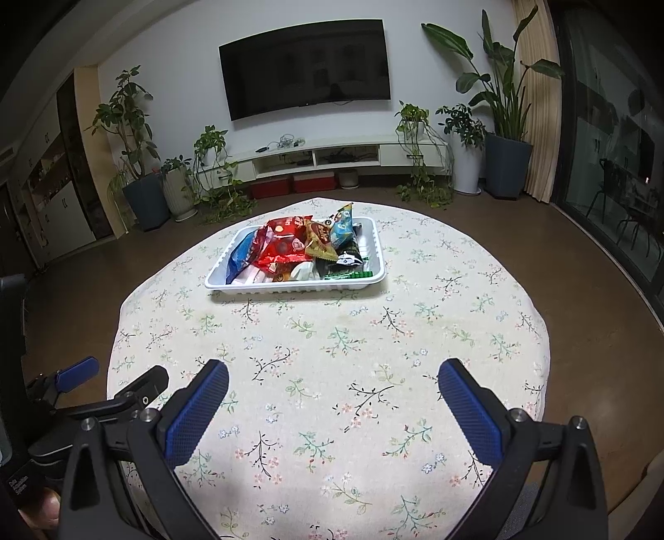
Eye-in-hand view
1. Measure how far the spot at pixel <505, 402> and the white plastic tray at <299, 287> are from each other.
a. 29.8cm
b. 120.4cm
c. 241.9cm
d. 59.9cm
a
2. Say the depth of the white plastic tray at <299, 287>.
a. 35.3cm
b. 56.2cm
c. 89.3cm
a
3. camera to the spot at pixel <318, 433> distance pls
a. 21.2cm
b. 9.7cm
a
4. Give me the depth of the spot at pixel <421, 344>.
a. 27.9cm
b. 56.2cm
a
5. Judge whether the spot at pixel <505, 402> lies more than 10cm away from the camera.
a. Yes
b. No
a
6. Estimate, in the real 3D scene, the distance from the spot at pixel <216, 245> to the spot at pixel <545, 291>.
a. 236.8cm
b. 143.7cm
b
